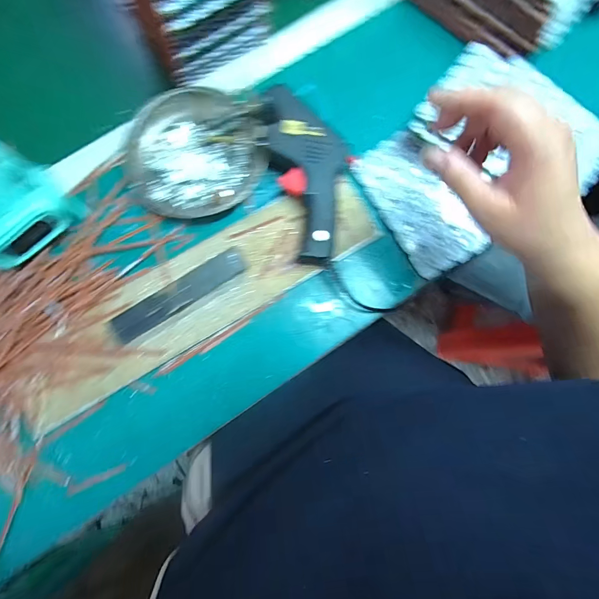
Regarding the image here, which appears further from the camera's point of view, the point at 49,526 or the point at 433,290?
the point at 433,290

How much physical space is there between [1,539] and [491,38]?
2.423ft

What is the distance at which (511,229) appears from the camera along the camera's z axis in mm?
214

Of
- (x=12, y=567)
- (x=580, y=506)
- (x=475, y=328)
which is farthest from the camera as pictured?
(x=475, y=328)

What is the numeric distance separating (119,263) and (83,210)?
6.7 centimetres

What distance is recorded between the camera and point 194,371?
1.099ft

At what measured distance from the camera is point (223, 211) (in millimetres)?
350

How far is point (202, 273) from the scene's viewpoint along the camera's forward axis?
314 millimetres

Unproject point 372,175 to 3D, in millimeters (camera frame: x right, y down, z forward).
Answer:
(80, -136, 356)

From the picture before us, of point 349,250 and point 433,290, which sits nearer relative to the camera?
point 349,250

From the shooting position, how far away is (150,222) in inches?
13.55

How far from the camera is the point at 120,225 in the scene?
0.344 metres

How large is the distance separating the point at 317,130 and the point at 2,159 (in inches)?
11.39

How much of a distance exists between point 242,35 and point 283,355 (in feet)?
1.166

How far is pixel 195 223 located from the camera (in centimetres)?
34.8

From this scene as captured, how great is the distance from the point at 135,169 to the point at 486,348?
105.2 centimetres

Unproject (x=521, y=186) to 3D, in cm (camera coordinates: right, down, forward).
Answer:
(13.9, -7.0, 20.3)

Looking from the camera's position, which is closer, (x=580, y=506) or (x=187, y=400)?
(x=580, y=506)

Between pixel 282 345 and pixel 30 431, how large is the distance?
0.837 ft

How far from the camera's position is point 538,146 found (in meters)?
0.192

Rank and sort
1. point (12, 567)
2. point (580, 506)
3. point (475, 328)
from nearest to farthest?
point (580, 506) → point (12, 567) → point (475, 328)

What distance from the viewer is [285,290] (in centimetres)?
34.1

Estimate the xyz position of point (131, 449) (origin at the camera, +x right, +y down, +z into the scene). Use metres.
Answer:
(-0.169, 0.150, 0.326)
